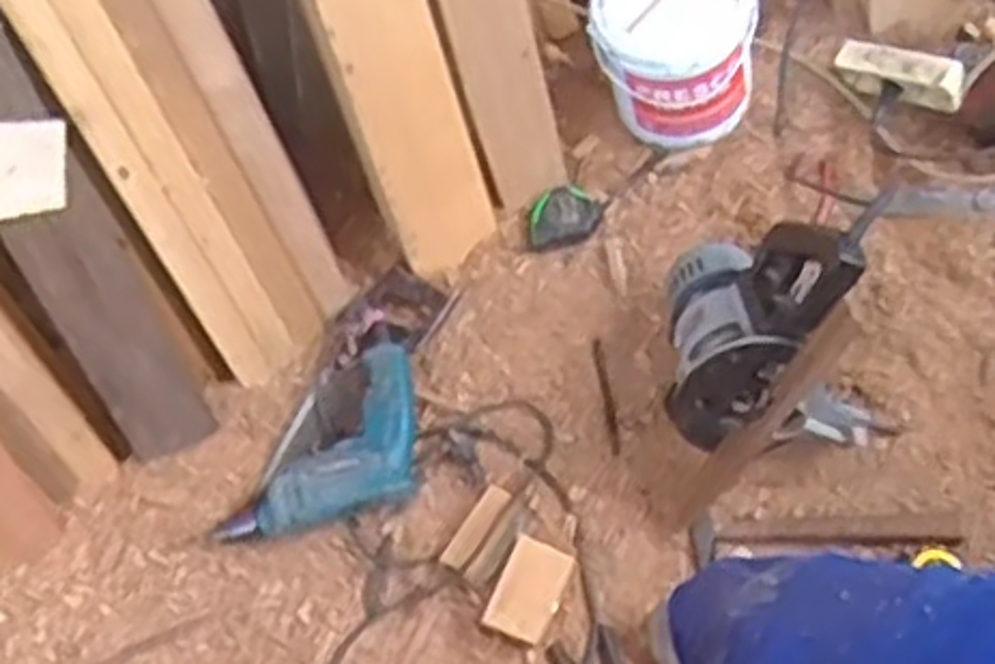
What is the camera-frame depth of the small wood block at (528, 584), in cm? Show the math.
Edges: (549, 543), (509, 641)
Physical size across the line of sight: about 10.7 cm
Size in the image = sqrt((549 - 509)^2 + (641 - 543)^2) = 106 px
Focal length: about 1260 px
Distance = focal length * physical size / size in the image = 1260 * 10.7 / 106 = 127.2 cm
